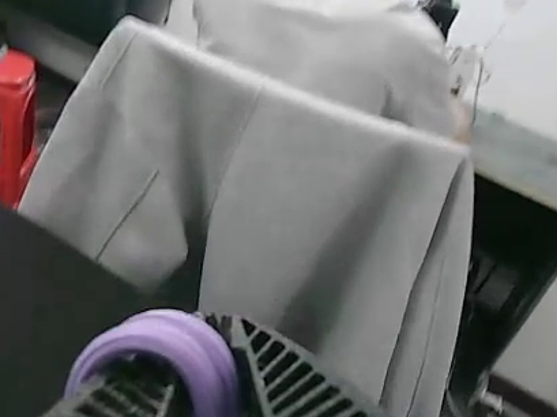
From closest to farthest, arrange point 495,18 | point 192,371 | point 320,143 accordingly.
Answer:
point 192,371 → point 320,143 → point 495,18

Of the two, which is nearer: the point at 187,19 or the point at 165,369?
the point at 165,369

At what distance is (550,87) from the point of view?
193.0cm

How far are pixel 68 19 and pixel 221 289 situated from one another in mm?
2196

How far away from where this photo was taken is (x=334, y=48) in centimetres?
84.0

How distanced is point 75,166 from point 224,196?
0.629 ft

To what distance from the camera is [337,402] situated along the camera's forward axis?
0.329ft

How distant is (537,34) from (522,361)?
1.00 meters

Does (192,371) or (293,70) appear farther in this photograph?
(293,70)

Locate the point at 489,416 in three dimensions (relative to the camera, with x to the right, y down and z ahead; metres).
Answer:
(0.583, 0.574, 1.683)

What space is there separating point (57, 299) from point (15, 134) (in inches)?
53.14

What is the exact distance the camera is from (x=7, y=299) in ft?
1.90

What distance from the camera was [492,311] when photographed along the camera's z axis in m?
1.82

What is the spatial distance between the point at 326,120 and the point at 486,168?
37.61 inches

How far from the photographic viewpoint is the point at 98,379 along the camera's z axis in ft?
0.35

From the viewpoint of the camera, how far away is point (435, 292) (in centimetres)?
79.0

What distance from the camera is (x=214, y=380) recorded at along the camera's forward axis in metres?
0.11

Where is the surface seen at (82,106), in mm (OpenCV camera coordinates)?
(-242, -125, 765)

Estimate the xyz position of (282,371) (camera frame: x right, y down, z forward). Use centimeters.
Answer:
(0.1, 3.0, 11.3)

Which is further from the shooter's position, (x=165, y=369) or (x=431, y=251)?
(x=431, y=251)

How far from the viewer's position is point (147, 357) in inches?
4.40

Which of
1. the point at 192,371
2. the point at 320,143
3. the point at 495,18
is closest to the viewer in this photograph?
the point at 192,371

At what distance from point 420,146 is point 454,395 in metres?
1.19
